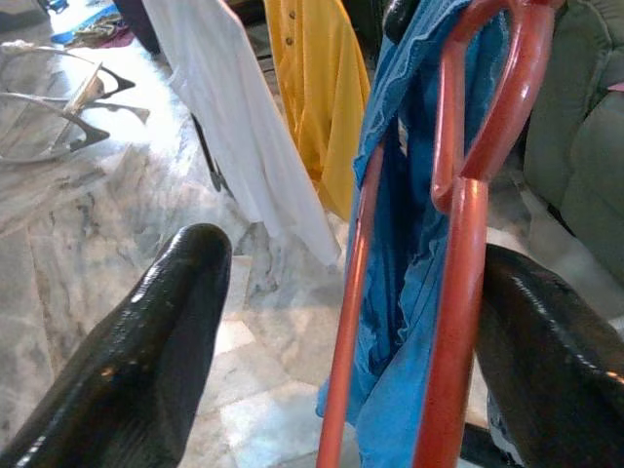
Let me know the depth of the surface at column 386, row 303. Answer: 19.6 centimeters
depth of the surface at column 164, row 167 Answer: 143.5 centimeters
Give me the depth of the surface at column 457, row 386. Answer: 7.7 centimeters
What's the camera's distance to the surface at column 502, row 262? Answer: 7.9 centimeters
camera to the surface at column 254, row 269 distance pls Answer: 109.0 centimeters
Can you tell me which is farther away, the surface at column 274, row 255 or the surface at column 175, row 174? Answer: the surface at column 175, row 174
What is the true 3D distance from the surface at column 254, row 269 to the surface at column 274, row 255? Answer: 6.6 centimeters
